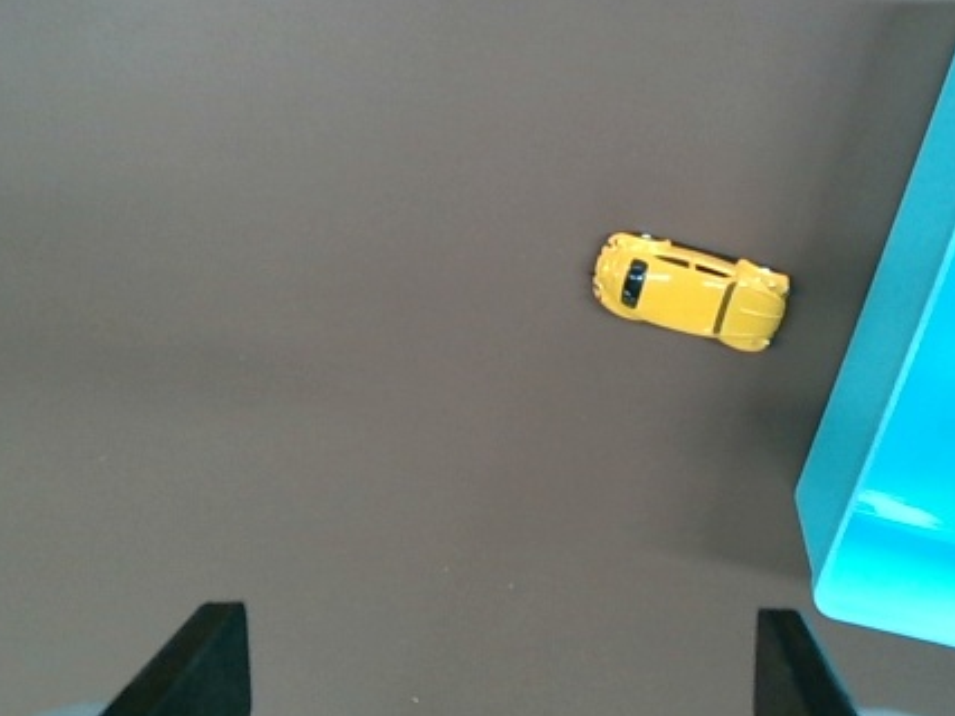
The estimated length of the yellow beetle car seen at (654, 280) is 10 cm.
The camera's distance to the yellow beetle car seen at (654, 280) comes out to 46 cm.
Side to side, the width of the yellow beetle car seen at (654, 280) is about 4 cm.
